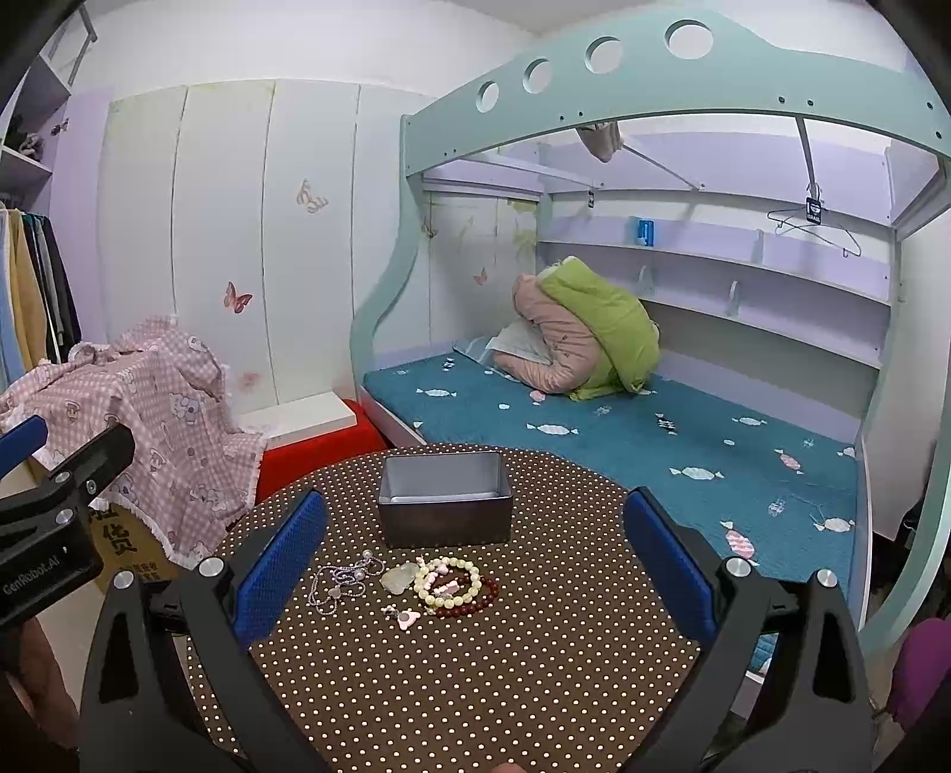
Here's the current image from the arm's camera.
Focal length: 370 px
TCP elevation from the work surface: 231 millimeters
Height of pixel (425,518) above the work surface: 46 millimeters
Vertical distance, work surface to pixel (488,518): 41 millimeters
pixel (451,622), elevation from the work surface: 0 millimeters
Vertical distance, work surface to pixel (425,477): 34 millimeters
